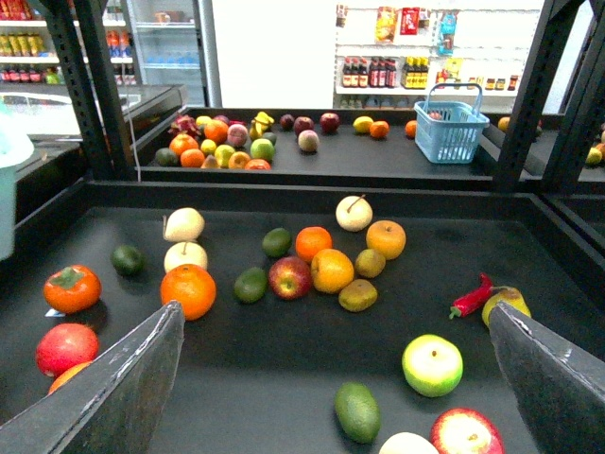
Along the camera axes (x right, y down, z forward), how far is the red apple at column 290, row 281 from the camera in each direction? Give signed values in cm.
(-2.1, 9.1, 69.1)

Report x, y, z in cm for the lemon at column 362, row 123, relative to the camera, with axes x right, y down, z forward.
(26.5, -47.8, 165.8)

Measured from the camera, what are the coordinates of the red chilli along x right, y down, z forward? Please use cm.
(31.5, 12.6, 68.7)

